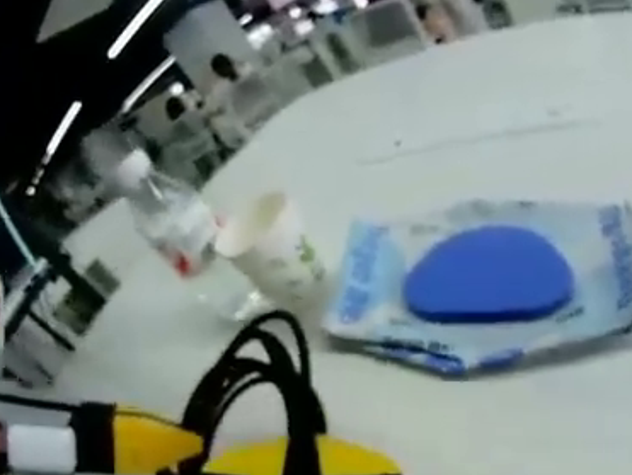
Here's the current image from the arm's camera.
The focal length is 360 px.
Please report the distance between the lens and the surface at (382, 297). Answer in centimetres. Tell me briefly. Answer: Along the camera's viewing axis, the surface at (382, 297) is 23.9 cm out.
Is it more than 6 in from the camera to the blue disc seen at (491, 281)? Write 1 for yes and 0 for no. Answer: 1
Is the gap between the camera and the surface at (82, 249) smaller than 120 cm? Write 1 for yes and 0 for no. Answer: 0
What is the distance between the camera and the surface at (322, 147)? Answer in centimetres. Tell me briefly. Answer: The range from the camera to the surface at (322, 147) is 58.7 cm.
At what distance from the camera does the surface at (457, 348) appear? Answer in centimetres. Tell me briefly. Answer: The distance between the lens and the surface at (457, 348) is 18.3 cm.
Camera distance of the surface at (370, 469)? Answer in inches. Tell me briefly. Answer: The surface at (370, 469) sits 3.1 in from the camera.
